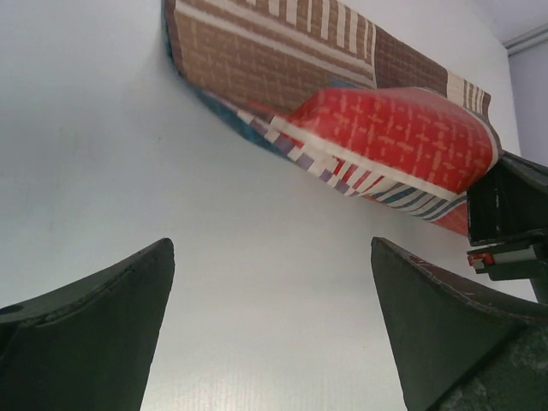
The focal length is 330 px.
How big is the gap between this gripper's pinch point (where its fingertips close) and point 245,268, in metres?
0.091

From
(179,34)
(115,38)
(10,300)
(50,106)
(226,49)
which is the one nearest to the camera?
(10,300)

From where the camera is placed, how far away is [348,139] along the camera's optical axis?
19.7 cm

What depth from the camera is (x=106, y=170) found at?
186 millimetres

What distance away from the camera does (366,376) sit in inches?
11.78

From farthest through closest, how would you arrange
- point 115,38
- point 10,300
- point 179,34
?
point 179,34
point 115,38
point 10,300

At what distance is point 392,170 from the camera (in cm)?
20.8

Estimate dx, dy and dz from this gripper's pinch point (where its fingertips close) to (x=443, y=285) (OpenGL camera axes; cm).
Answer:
(4.8, -0.3, 5.9)

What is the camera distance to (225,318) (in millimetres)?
219

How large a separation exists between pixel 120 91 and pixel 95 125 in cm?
2.7

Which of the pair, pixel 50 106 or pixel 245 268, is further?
pixel 245 268

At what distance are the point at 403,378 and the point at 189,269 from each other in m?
0.138

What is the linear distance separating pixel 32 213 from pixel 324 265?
20.7 cm

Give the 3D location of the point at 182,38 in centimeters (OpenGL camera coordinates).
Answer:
(-6.4, 11.6, -22.7)

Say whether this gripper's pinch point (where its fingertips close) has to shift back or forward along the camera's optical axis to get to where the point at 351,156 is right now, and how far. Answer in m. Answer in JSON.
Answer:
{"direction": "forward", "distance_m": 0.052}

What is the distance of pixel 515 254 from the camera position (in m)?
0.202

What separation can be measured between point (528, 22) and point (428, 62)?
45.0cm

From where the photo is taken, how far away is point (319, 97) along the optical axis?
0.643 feet

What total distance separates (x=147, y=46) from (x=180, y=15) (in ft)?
0.124

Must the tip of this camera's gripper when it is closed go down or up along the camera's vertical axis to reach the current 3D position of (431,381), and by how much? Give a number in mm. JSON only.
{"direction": "down", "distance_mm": 31}

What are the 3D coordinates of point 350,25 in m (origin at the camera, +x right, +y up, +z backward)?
(0.081, 0.197, -0.361)

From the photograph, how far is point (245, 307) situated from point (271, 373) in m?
0.053

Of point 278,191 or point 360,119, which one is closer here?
point 360,119

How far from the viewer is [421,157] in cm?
20.8

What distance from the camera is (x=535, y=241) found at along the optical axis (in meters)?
0.195

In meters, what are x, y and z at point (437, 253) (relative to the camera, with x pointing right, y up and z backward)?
(0.198, -0.058, -0.408)

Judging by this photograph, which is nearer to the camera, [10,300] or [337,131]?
[10,300]
